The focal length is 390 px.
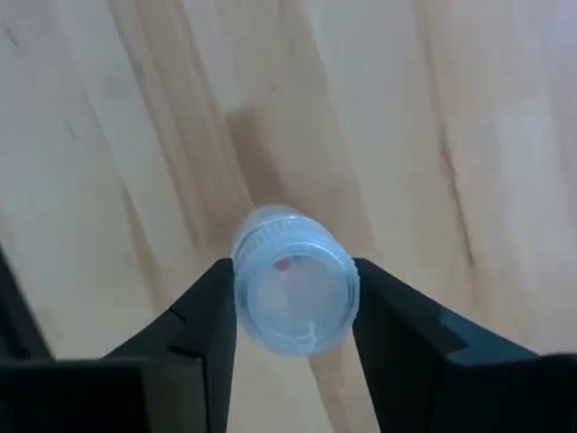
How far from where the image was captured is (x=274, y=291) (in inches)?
3.67

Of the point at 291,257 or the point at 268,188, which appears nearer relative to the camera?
the point at 291,257

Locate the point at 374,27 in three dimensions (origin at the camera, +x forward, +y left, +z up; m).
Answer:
(0.156, -0.033, 0.074)

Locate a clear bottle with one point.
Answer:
(293,296)

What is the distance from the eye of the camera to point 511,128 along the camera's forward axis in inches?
6.68

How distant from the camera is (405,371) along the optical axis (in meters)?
0.073

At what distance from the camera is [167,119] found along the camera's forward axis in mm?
148

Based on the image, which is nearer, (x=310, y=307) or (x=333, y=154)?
(x=310, y=307)

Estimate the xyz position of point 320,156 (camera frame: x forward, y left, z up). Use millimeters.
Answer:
(160, -13, 24)

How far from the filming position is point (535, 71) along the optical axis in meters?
0.168

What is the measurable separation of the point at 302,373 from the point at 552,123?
15.1 cm

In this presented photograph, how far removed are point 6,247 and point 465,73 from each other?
19.5cm

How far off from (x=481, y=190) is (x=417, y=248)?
36 millimetres

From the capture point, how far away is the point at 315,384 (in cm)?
17.2

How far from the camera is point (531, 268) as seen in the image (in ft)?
0.589

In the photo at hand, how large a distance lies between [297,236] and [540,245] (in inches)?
5.43

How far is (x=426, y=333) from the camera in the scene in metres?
0.067
